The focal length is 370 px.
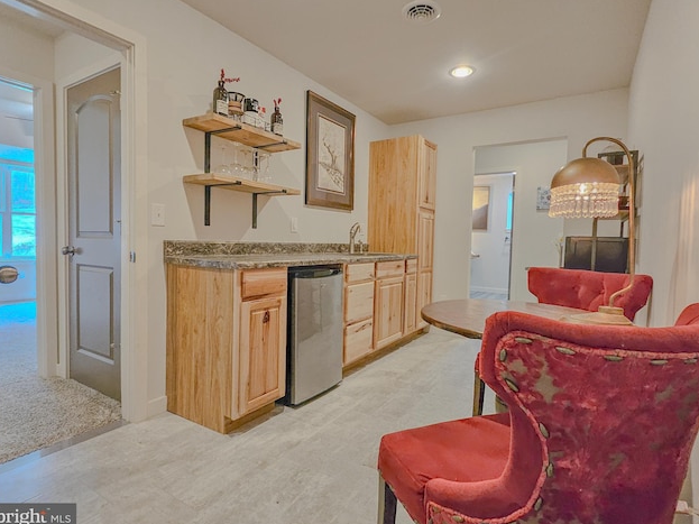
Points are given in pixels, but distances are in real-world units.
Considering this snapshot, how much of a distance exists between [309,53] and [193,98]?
102cm

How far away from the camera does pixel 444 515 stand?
775mm

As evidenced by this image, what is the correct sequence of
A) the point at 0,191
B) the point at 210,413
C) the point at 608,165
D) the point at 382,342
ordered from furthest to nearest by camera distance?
the point at 0,191
the point at 382,342
the point at 210,413
the point at 608,165

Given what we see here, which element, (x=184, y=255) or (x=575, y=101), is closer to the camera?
(x=184, y=255)

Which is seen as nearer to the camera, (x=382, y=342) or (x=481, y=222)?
(x=382, y=342)

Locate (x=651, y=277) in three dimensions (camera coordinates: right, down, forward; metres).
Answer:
(1.45, 0.08, 1.81)

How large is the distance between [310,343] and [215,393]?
62 centimetres

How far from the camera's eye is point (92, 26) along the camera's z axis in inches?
71.8

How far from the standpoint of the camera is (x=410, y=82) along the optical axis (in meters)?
3.33

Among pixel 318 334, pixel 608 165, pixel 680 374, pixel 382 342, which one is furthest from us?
pixel 382 342

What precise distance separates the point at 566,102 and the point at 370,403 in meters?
3.32

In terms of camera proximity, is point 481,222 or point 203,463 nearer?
point 203,463

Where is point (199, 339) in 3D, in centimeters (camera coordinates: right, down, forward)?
(-84, 43, 208)

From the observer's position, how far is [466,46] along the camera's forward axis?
267 centimetres

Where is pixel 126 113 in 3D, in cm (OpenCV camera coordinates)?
(-120, -79, 201)

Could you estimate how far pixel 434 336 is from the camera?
4.17m

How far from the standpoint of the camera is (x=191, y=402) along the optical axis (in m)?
2.12

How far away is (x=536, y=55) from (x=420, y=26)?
0.99 metres

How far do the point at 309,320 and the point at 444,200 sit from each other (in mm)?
2619

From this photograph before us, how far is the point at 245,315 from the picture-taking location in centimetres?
195

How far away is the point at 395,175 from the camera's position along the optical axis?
4047 millimetres

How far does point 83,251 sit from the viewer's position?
252 cm

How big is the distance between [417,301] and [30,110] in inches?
207
